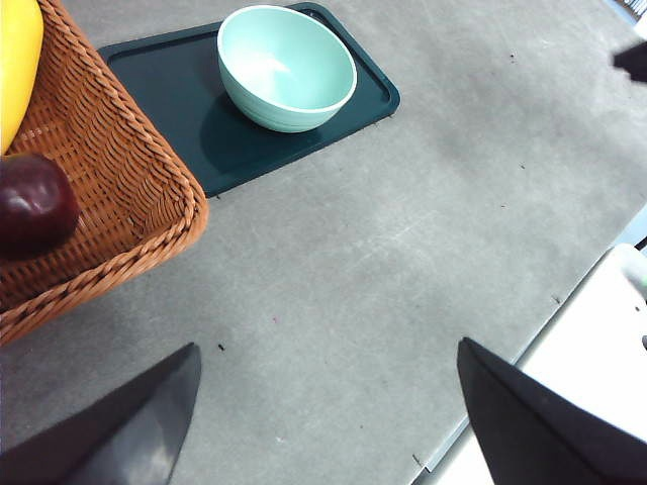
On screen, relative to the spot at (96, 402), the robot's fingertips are higher.
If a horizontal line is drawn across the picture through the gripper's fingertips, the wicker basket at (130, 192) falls above it.
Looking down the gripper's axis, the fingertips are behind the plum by 139 mm.
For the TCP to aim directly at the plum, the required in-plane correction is 164 mm to the left and 2 mm up.
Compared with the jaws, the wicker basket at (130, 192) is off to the left.
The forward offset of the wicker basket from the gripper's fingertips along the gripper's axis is 209 mm.
